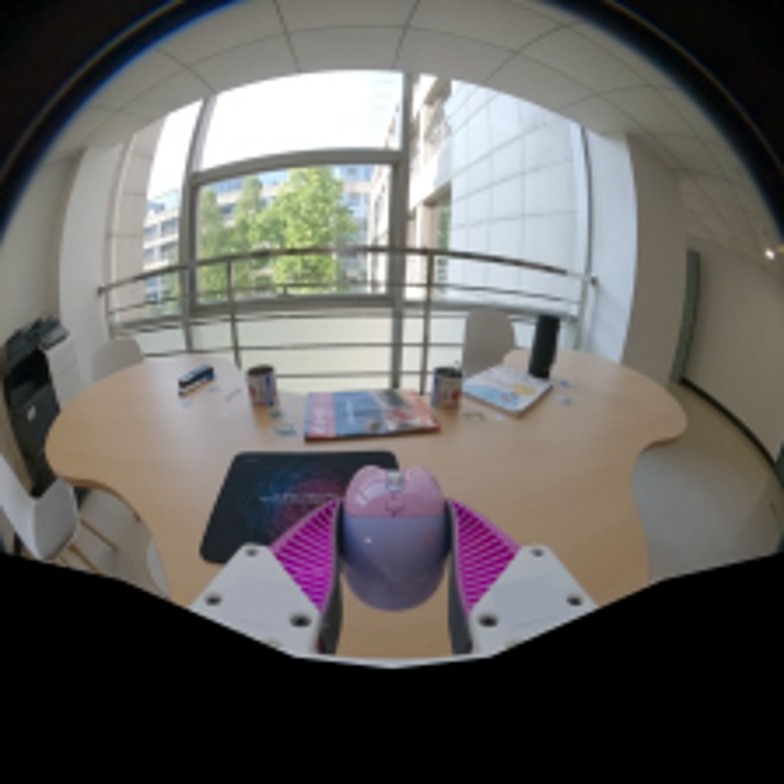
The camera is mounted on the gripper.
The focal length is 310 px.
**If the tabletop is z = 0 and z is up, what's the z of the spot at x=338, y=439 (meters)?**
0.000 meters

